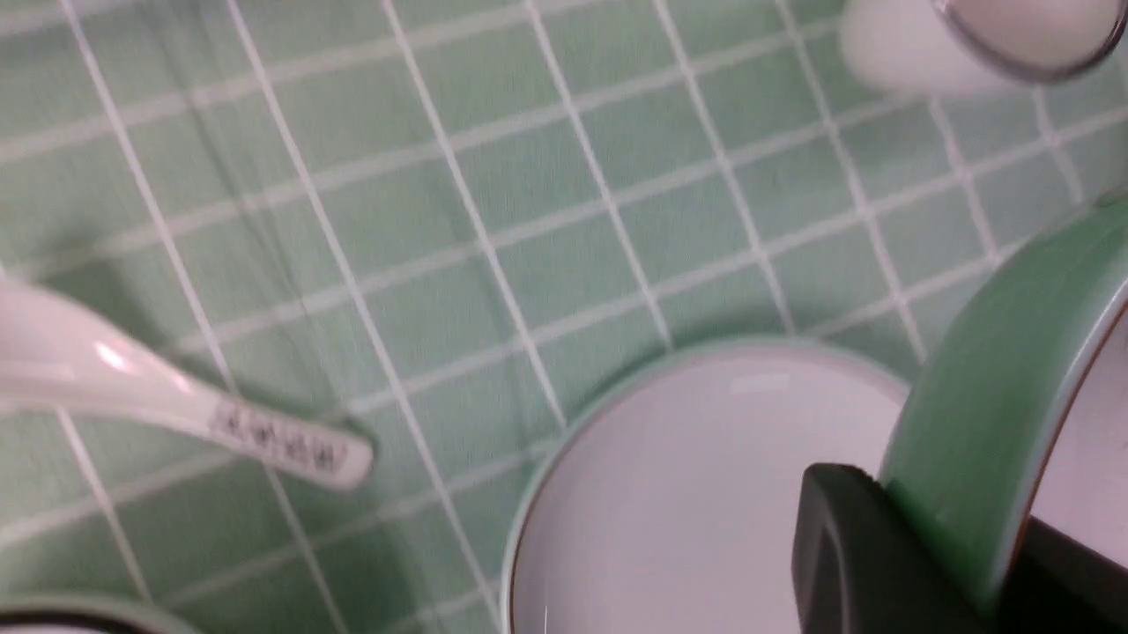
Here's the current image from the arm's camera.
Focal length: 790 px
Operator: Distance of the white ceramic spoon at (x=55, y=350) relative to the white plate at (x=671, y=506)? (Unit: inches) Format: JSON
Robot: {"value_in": 7.3}
